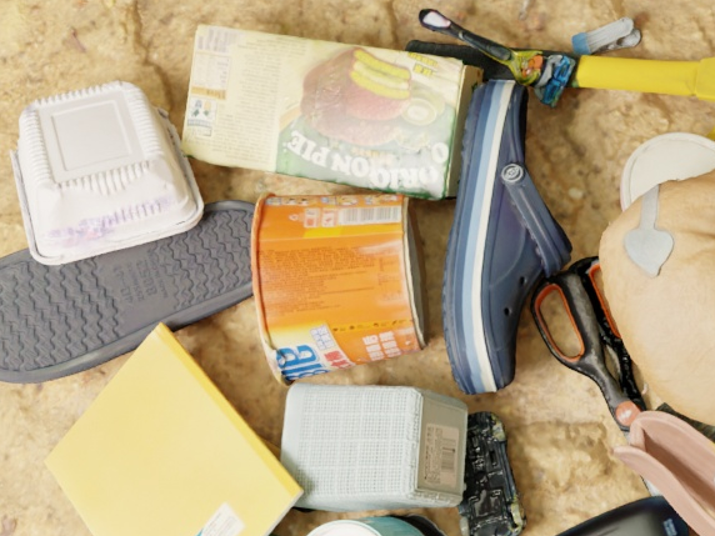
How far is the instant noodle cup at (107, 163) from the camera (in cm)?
94.5
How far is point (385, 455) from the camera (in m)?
0.797
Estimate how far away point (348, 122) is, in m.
0.914
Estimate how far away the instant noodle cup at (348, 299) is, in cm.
87.7
